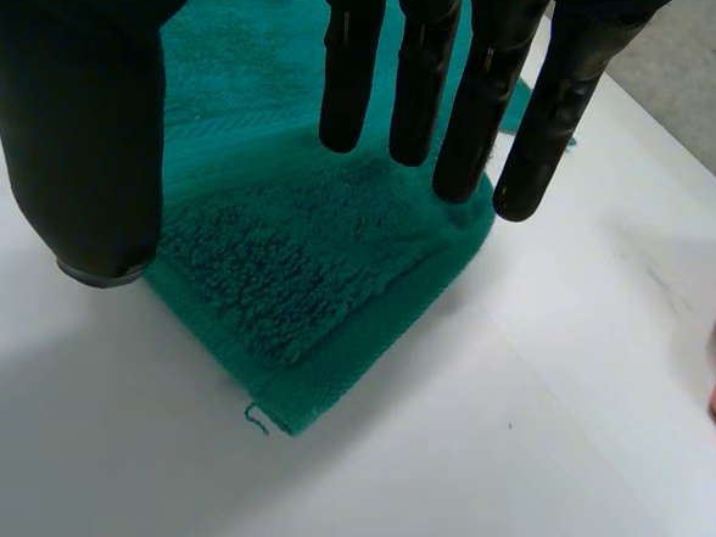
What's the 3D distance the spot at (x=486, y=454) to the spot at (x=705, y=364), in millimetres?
175 mm
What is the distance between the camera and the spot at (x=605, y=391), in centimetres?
20 cm
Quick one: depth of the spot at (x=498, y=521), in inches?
5 in
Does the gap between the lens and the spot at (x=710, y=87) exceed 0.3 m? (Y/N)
Y
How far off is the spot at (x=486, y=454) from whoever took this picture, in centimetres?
15 cm
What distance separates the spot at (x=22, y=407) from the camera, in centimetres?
10 cm
